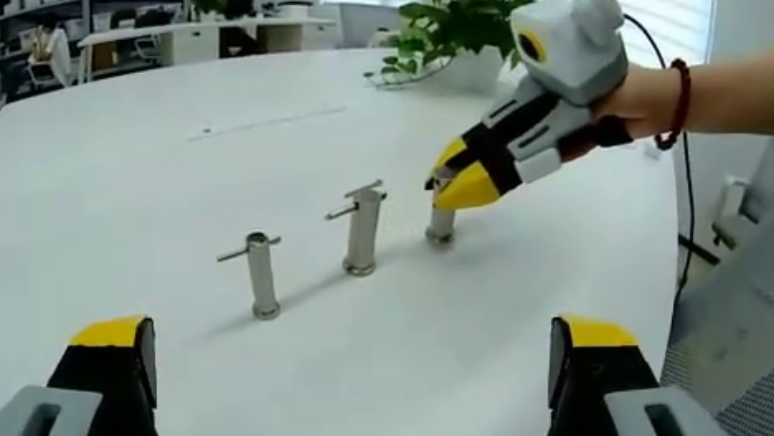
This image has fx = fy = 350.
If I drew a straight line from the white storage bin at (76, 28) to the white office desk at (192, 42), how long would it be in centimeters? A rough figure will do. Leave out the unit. 275
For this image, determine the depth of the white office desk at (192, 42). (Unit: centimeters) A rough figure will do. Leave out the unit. 254
